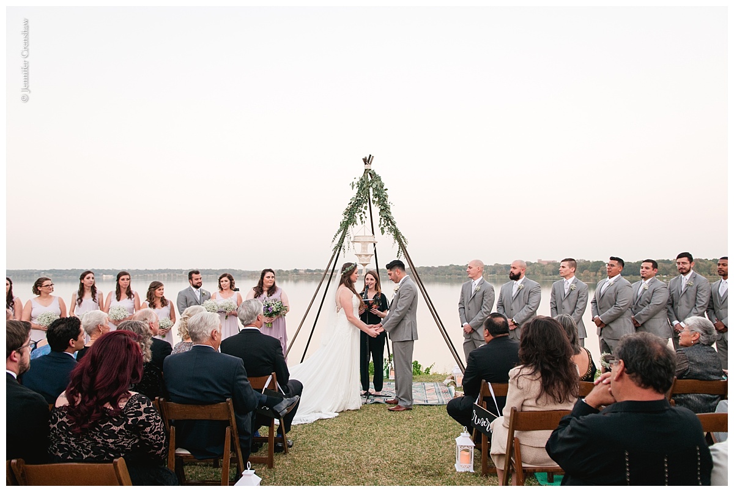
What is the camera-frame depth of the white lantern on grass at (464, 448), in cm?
427.0
